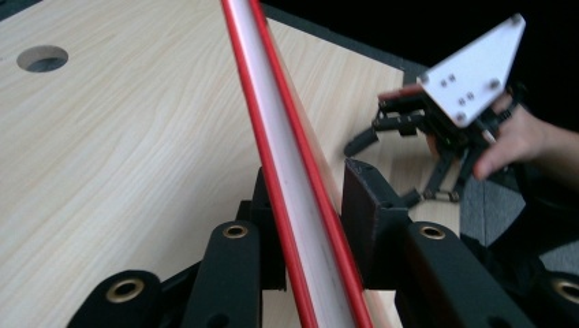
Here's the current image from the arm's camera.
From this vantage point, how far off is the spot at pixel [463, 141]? Roughly 0.261 metres.
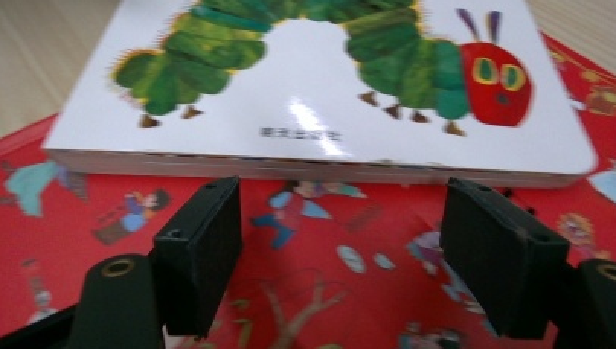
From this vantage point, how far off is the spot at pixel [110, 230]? Roughly 0.108 metres.
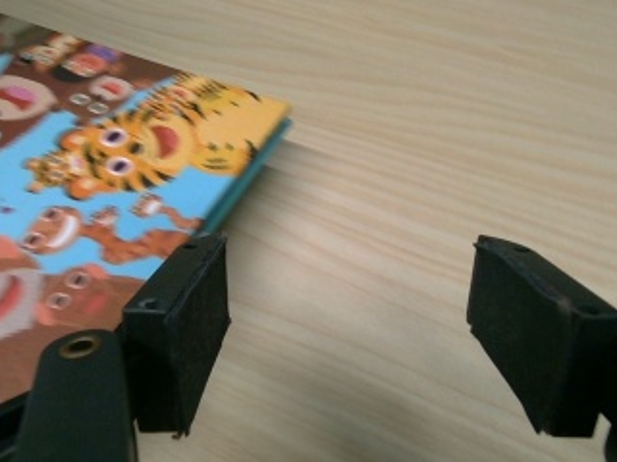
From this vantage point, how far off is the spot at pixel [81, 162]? Roughly 0.140 metres.
